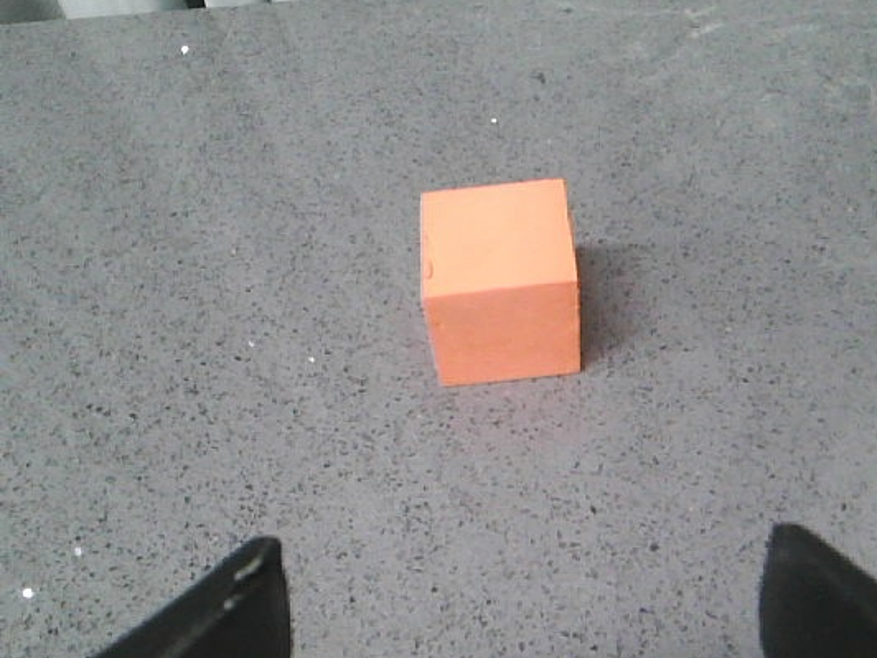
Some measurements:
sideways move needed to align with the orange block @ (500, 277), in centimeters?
Left by 1.3 centimeters

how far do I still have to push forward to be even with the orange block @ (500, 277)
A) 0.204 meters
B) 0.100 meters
A

